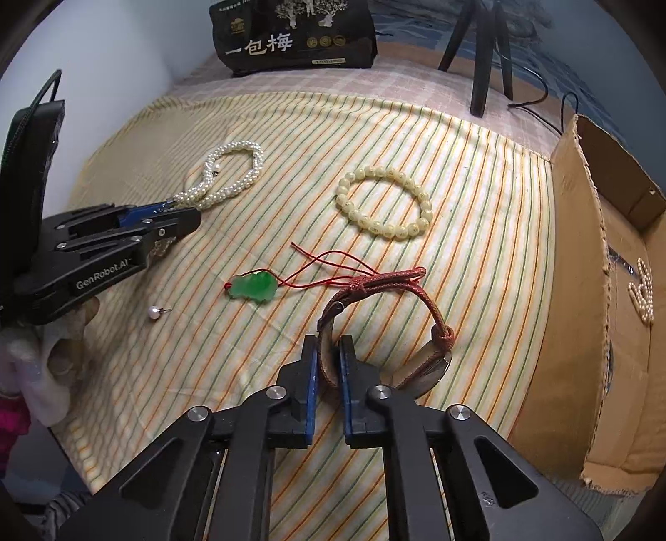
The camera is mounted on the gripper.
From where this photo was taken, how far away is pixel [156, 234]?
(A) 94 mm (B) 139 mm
B
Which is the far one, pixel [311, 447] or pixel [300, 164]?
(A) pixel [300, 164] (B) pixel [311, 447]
A
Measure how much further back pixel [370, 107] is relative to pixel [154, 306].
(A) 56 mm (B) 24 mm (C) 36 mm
A
